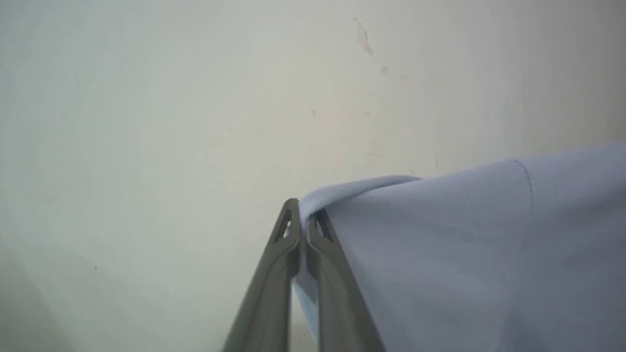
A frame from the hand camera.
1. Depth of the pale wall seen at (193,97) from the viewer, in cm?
around 53.8 centimeters
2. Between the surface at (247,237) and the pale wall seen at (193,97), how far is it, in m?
around 0.353 meters
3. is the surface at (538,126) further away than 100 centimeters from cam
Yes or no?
no
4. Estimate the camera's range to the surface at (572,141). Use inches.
around 22.6 inches
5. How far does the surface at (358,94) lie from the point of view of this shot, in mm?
around 549 millimeters
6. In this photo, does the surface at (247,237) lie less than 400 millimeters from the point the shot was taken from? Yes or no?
no
